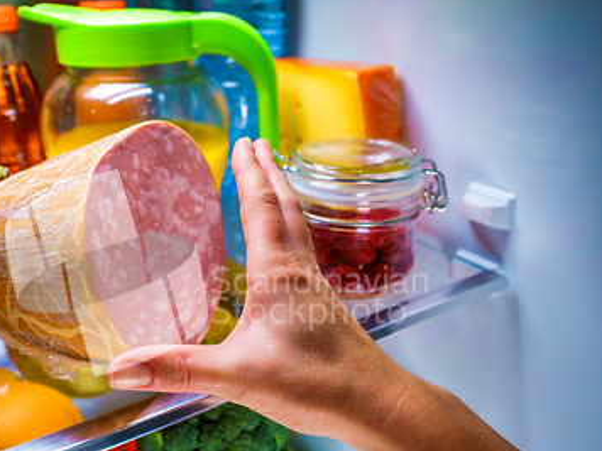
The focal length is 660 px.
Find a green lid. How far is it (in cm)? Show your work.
Location: (163, 44)
Opposite edges: (17, 10), (274, 71)
Apparent span = sqrt((274 - 17)**2 + (71 - 10)**2) = 264 px
Actual span ~ 18.7 cm
Distance from the camera = focal length * actual span / apparent span = 660 * 18.7 / 264 = 46.8 cm
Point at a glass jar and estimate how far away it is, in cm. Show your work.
Location: (136, 103)
Opposite edges: (43, 105), (227, 110)
Apparent span = sqrt((227 - 43)**2 + (110 - 105)**2) = 184 px
Actual span ~ 13.8 cm
Distance from the camera = focal length * actual span / apparent span = 660 * 13.8 / 184 = 49.5 cm
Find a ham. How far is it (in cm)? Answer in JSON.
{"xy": [100, 250], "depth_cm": 35.3}
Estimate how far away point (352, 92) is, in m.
0.53
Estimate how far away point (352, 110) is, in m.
0.54
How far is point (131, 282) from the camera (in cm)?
36.7
